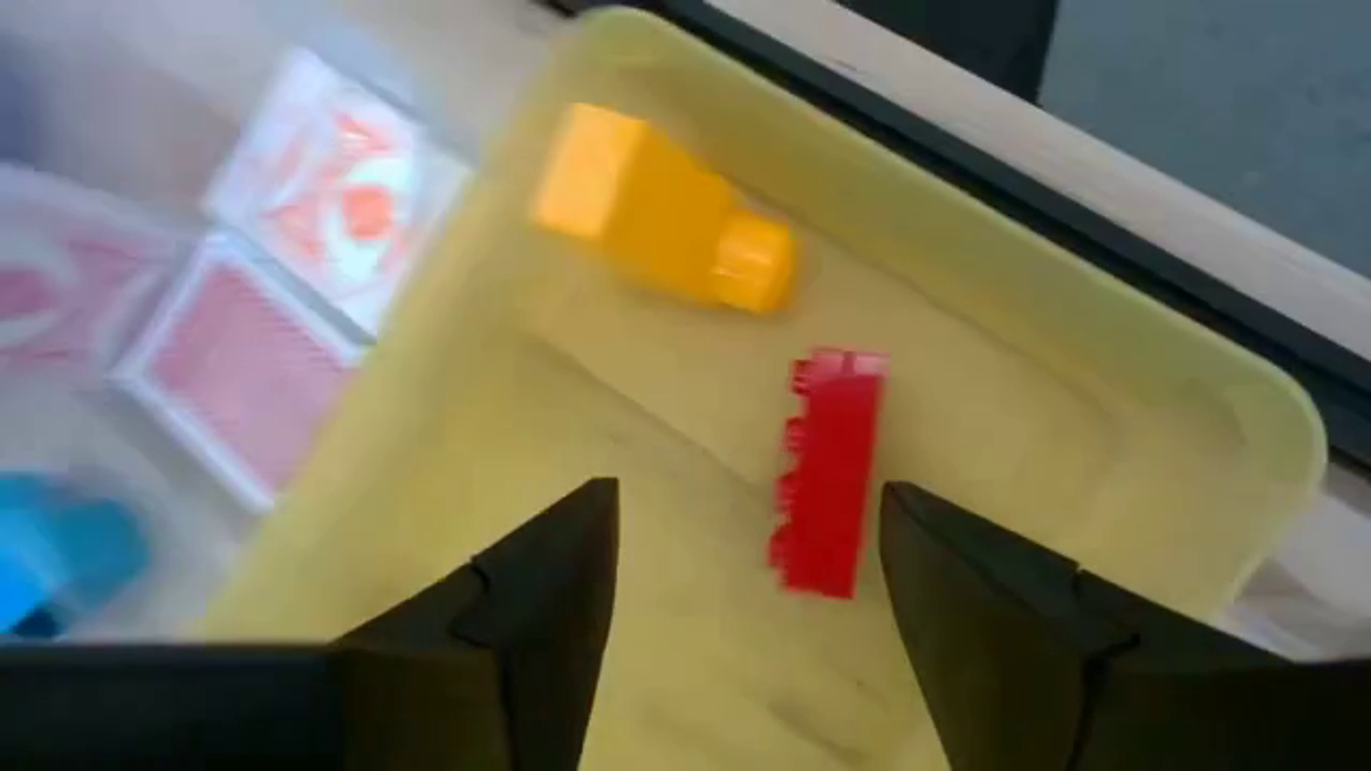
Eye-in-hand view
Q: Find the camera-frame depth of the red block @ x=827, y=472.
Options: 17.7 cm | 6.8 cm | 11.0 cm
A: 17.7 cm
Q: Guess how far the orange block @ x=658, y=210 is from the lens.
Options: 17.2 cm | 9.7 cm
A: 17.2 cm
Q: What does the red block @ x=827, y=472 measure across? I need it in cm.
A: 2.1 cm
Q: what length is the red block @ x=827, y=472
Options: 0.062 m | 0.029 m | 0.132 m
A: 0.062 m
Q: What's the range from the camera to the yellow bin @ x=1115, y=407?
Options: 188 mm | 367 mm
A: 188 mm
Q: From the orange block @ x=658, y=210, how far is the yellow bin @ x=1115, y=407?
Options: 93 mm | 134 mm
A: 134 mm
